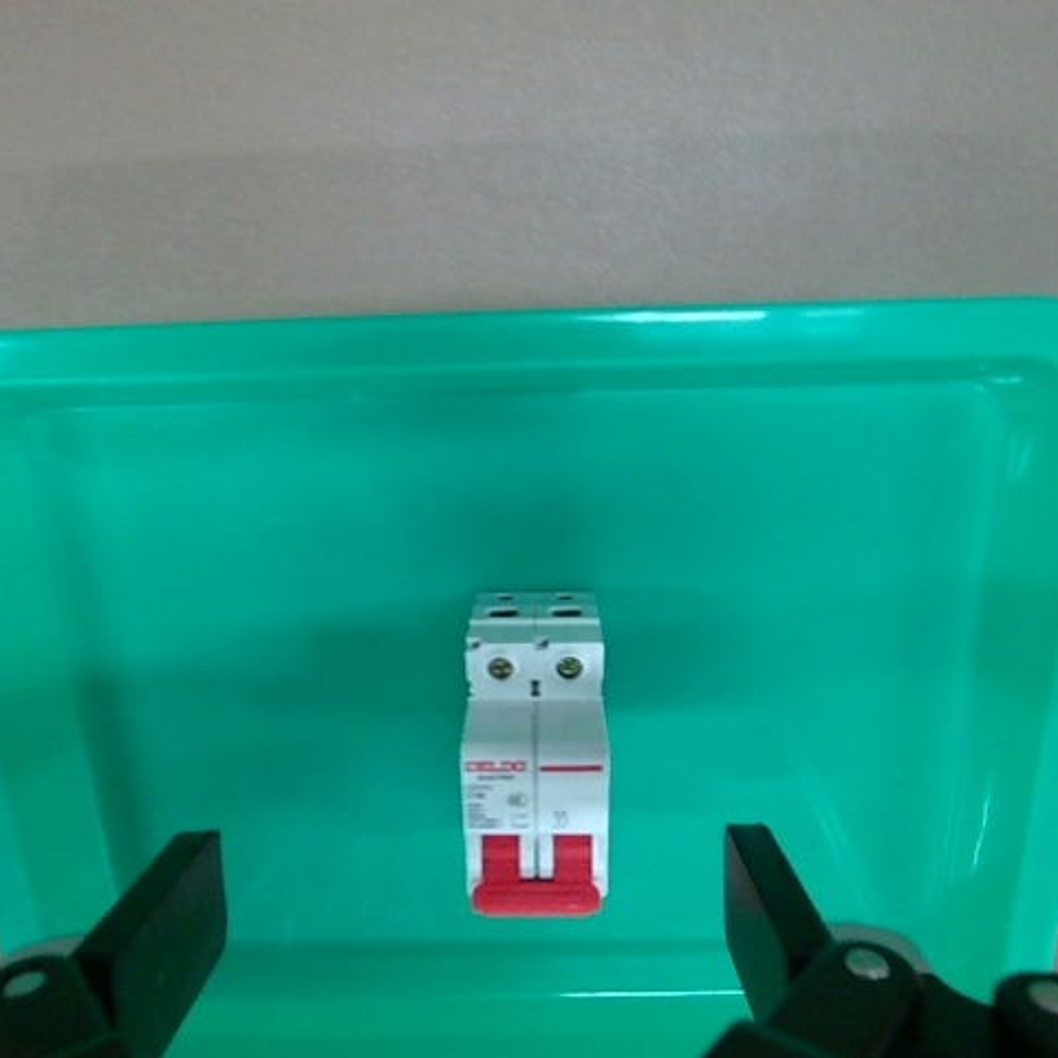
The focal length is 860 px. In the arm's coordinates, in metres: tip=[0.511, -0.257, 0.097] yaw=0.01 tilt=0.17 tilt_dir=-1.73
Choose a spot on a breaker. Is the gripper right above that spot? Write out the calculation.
Breaker: pixel (536, 732)
Going straight down, the gripper lands at: (488, 725)
Offset right in the image: about 0.012 m
Offset up in the image: about -0.003 m
Image right, in the arm's axes = (cos(yaw), sin(yaw)) = (cos(0.01), sin(0.01)) = (1.000, 0.010)
Image up, in the arm's axes = (-sin(yaw), cos(yaw)) = (-0.010, 1.000)
Move = offset right * image right + offset up * image up = 0.012 * (1.000, 0.010) + (-0.003) * (-0.010, 1.000) = (0.012, -0.003) m
Target = tip + move = (0.511, -0.257) + (0.012, -0.003) = (0.523, -0.260) m
Length of the move = sqrt(0.012^2 + (-0.003)^2) = 0.012 m
Lined up (within 0.02 m)? 0.012 < 0.02, so yes
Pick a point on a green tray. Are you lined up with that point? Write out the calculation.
Green tray: pixel (199, 549)
Going straight down, the gripper lands at: (488, 725)
Offset right in the image: about -0.090 m
Offset up in the image: about 0.027 m
Image right, in the arm's axes = (cos(yaw), sin(yaw)) = (cos(0.01), sin(0.01)) = (1.000, 0.010)
Image up, in the arm's axes = (-sin(yaw), cos(yaw)) = (-0.010, 1.000)
Move = offset right * image right + offset up * image up = -0.090 * (1.000, 0.010) + 0.027 * (-0.010, 1.000) = (-0.090, 0.026) m
Target = tip + move = (0.511, -0.257) + (-0.090, 0.026) = (0.421, -0.231) m
Length of the move = sqrt((-0.090)^2 + 0.026^2) = 0.094 m
Lined up (within 0.02 m)? 0.094 >= 0.02, so no
